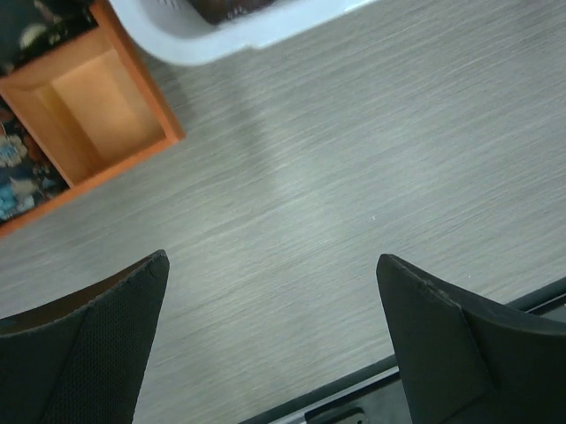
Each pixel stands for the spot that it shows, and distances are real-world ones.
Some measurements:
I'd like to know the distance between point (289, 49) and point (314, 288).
235 millimeters
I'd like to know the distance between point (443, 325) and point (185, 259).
285 millimeters
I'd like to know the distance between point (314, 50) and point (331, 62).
18 millimeters
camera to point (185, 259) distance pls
340 millimeters
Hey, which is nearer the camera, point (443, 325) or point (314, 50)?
Point (443, 325)
